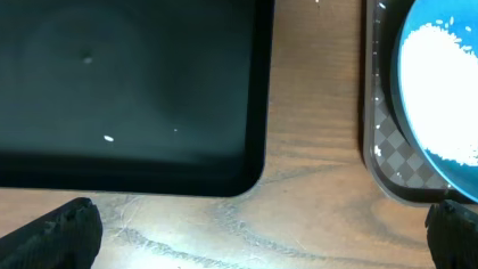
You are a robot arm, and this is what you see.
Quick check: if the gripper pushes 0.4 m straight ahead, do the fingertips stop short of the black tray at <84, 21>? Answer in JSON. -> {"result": false}
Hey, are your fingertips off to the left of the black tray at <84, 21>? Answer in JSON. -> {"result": false}
